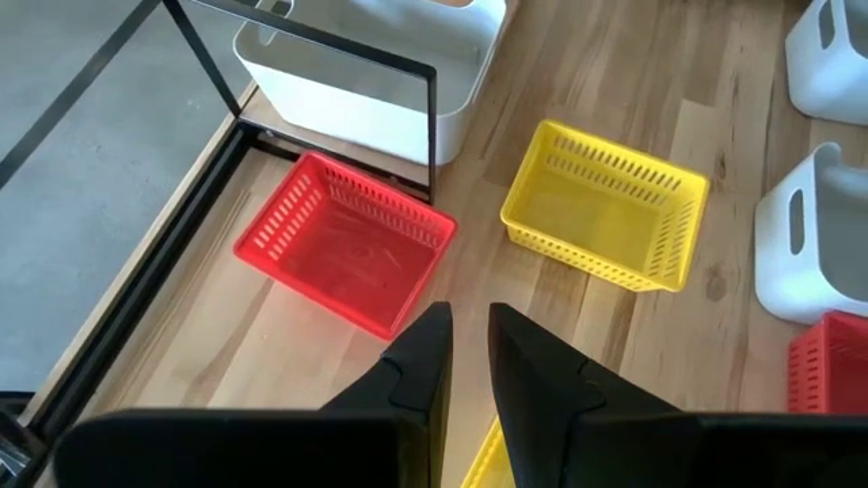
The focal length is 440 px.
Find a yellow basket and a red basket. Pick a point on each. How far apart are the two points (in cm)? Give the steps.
Yellow basket: at (604, 205), depth ~ 42.6 cm
Red basket: at (345, 239), depth ~ 41.4 cm
Gap across the image ~ 25.1 cm
Depth gap = 42.6 - 41.4 = 1.2 cm
Total distance = sqrt(gap across the image**2 + depth gap**2) = sqrt(25.1**2 + 1.2**2) = 25.1 cm
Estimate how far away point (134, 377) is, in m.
0.371
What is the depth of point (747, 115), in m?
0.465
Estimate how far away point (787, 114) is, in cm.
46.5
